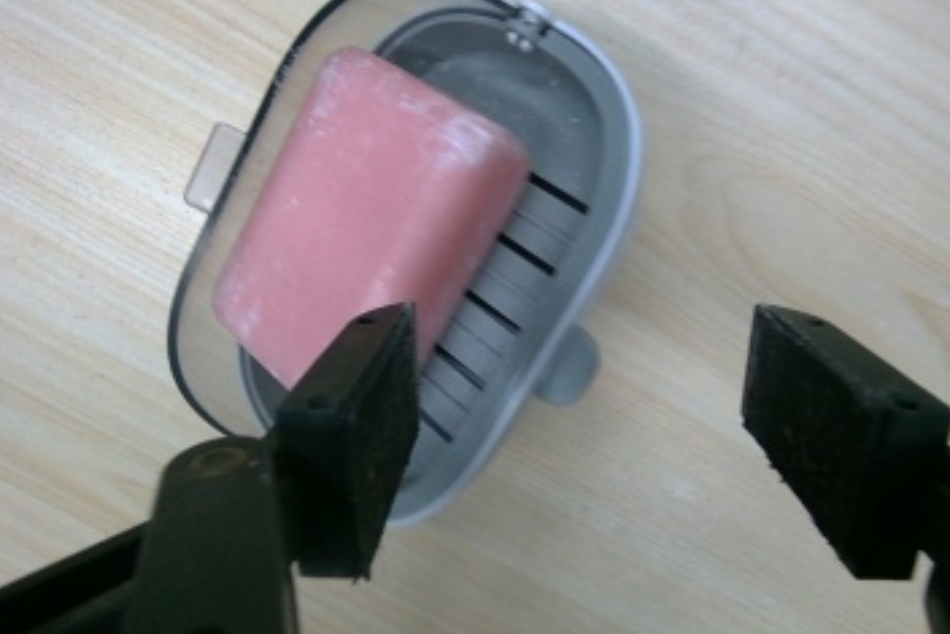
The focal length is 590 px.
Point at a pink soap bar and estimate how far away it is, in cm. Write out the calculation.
Pixel: (398, 179)
Endpoints: (264, 186), (462, 289)
Span in pixels = √((462 − 264)² + (289 − 186)²) = 223 px
Physical span ≈ 6.3 cm
Depth = focal length × physical span ÷ span in pixels = 590 × 6.3 ÷ 223 = 16.7 cm
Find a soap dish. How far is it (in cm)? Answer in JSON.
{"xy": [492, 49], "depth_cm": 17.1}
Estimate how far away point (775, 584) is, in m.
0.207
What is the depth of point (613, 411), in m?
0.196
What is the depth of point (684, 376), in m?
0.193
